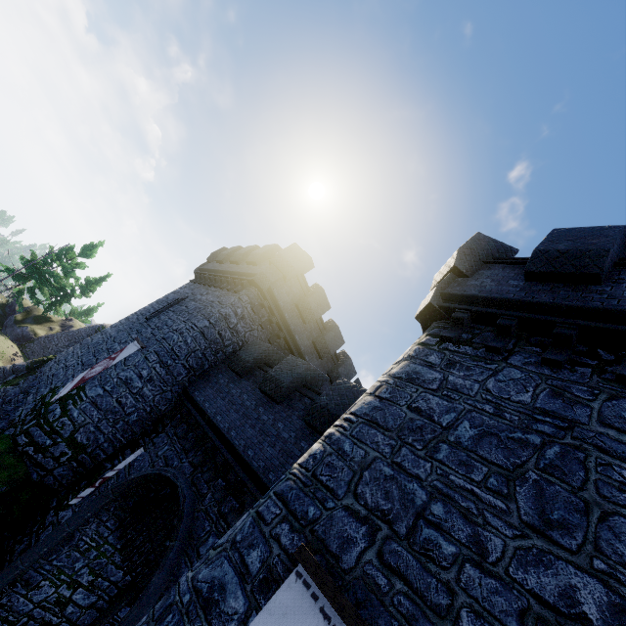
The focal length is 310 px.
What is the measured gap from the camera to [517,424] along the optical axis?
497 centimetres

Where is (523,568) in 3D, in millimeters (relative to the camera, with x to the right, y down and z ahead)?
(2375, 2883, 3527)

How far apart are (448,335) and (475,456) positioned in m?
2.96

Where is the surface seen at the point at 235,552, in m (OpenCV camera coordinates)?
(-1.21, 3.73, 4.88)

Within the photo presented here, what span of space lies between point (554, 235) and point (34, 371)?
2462 centimetres

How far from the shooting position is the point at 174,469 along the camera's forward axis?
35.9 feet

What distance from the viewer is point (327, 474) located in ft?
17.8

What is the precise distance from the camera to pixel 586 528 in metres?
3.62

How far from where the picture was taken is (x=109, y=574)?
1141 centimetres

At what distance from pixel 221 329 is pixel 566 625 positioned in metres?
14.2

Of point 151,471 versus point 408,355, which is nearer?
point 408,355

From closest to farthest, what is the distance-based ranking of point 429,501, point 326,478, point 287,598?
point 287,598, point 429,501, point 326,478

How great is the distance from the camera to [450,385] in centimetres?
611

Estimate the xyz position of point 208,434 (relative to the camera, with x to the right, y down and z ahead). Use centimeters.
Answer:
(-371, 434, 1116)

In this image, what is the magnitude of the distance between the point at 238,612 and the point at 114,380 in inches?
447

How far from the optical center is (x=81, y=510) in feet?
34.6

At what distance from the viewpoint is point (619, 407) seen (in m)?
4.62

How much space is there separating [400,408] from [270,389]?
628 cm

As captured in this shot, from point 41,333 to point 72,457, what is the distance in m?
31.4

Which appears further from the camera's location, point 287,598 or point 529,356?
point 529,356

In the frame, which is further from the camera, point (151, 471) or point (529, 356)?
point (151, 471)

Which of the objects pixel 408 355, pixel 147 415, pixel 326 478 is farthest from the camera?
pixel 147 415

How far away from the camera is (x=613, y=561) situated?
3.32 metres
